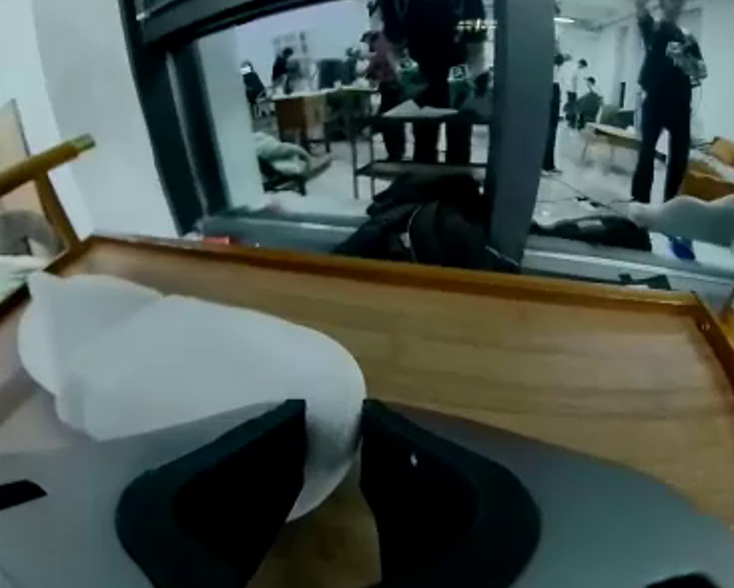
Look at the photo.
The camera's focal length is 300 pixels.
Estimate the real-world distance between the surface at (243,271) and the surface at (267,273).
24mm
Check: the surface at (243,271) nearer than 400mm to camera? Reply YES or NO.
YES
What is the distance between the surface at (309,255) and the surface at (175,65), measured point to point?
906mm
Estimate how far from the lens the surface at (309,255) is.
238mm
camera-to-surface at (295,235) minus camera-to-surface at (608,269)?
200mm
